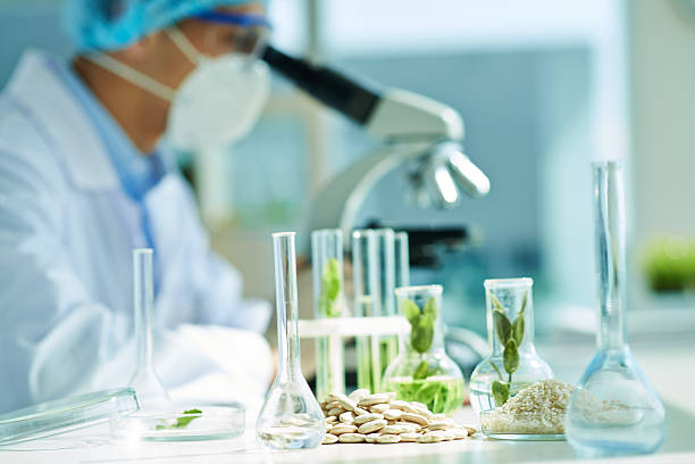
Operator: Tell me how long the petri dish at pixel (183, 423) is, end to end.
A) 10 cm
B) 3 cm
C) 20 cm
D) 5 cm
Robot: A
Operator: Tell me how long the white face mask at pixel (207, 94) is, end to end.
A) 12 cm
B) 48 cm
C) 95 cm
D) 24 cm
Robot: D
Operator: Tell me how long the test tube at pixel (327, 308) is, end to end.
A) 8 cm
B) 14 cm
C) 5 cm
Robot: B
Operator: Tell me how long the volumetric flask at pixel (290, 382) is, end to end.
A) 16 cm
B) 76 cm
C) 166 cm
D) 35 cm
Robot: A
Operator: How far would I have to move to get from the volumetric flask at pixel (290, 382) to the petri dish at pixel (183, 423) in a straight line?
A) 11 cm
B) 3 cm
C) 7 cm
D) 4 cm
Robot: A
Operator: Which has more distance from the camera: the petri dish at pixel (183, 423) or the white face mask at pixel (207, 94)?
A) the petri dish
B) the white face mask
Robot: B
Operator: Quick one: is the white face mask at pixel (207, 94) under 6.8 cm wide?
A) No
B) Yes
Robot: A
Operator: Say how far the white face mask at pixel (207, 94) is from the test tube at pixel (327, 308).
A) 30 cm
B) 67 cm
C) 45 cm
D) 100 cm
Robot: B
